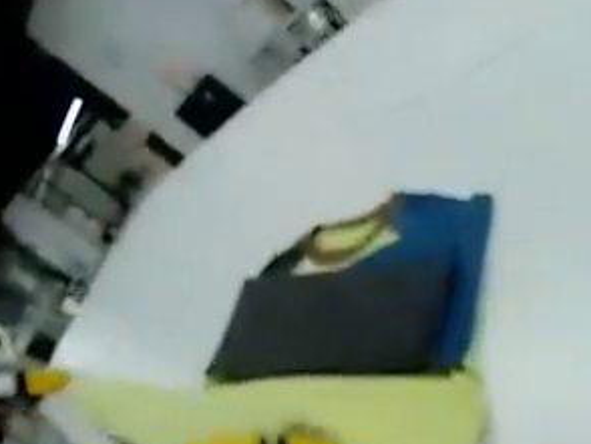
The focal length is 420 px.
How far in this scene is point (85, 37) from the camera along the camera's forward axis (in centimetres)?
282.9

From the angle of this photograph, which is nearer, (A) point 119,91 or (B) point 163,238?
(B) point 163,238

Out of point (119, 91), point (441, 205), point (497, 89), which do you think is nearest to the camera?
point (441, 205)

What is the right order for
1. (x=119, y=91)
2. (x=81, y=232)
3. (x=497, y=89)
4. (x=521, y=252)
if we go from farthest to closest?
(x=81, y=232) > (x=119, y=91) > (x=497, y=89) > (x=521, y=252)

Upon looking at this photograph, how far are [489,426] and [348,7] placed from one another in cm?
252.7

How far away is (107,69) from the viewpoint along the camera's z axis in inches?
119.53

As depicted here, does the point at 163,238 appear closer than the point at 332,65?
No

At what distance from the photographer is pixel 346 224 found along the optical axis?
487 mm

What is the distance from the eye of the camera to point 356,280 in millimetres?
389

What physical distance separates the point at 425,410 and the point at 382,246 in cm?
19.5

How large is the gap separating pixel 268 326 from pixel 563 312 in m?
0.302

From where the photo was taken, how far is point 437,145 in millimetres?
455

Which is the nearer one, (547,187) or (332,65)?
(547,187)

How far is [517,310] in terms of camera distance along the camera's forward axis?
0.846 ft

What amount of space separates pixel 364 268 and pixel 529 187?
0.559 feet

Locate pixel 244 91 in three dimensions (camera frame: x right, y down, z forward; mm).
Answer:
(-373, -981, 3033)

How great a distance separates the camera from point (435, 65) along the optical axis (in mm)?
576

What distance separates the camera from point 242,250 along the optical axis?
2.251ft

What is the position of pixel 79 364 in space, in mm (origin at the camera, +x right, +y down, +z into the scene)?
(-655, 435, 1110)

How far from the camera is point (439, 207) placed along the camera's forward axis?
14.86 inches

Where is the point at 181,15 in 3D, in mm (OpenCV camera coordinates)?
(-836, -1587, 2844)

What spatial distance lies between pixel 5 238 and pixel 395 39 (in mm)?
5877

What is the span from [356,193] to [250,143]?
637 mm
